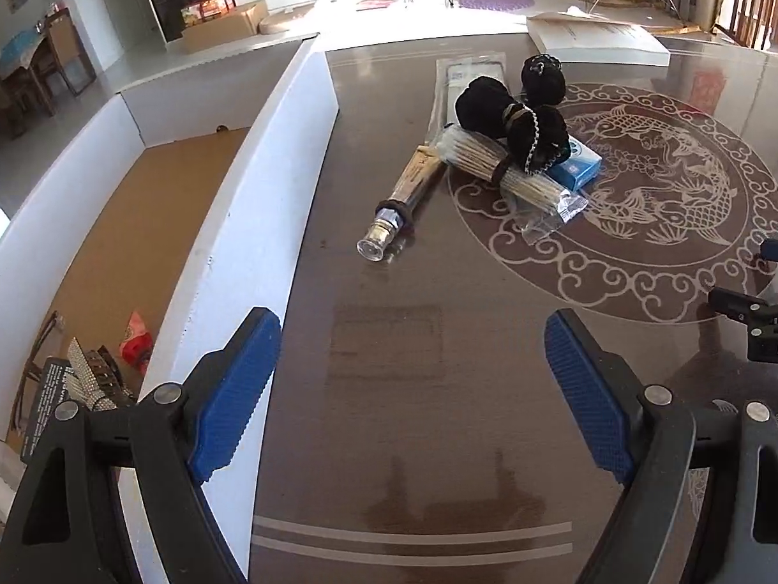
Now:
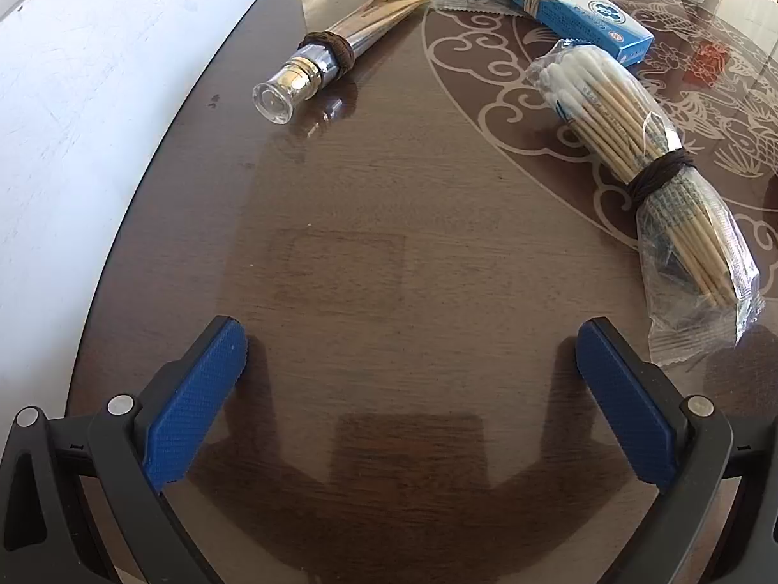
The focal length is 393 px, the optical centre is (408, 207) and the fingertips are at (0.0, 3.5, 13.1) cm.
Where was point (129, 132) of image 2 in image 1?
[280, 269]
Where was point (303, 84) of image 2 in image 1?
[385, 235]
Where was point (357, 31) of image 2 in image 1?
[410, 194]
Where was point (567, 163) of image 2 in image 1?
[542, 264]
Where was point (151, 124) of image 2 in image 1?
[288, 261]
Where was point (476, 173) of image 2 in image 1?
[490, 279]
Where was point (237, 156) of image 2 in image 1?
[351, 280]
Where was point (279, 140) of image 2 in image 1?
[373, 268]
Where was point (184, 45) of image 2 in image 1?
[296, 207]
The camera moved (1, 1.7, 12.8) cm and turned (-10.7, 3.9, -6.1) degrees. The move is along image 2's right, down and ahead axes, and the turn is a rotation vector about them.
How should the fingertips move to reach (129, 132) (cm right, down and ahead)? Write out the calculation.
Match in image 1: (280, 269)
Lens distortion: too large to triangulate
Depth: about 13.8 cm
Right of the camera: about -12.1 cm
Down from the camera: about -3.3 cm
Offset = (right, down, depth) - fingertips = (-12.1, -3.3, 13.8) - (0.0, 3.5, 13.1) = (-12.1, -6.8, 0.7) cm
Between the fingers? no
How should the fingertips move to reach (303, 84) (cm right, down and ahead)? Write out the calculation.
Match in image 1: (385, 235)
Lens distortion: too large to triangulate
Depth: about 15.7 cm
Right of the camera: about -4.4 cm
Down from the camera: about -5.2 cm
Offset = (right, down, depth) - fingertips = (-4.4, -5.2, 15.7) - (0.0, 3.5, 13.1) = (-4.4, -8.7, 2.6) cm
Between the fingers? no
